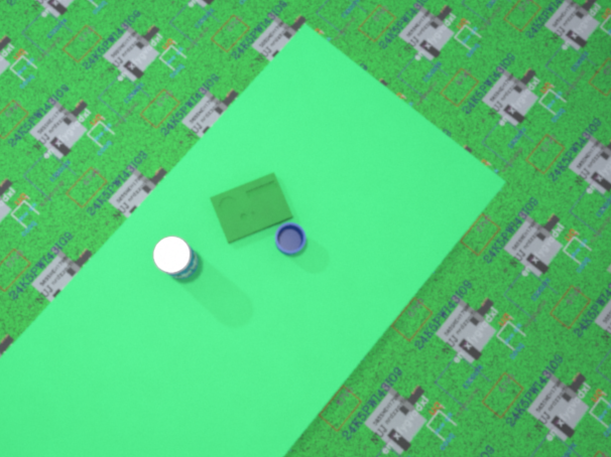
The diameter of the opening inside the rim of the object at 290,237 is 5 cm.
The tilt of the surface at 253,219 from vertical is 89°.
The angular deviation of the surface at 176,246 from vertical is 89°.
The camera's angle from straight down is 11°.
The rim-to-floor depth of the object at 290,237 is 4 cm.
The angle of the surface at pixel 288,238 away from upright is 90°.
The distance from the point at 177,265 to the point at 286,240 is 23 cm.
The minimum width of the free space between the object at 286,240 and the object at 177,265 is 15 cm.
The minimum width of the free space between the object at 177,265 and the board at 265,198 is 6 cm.
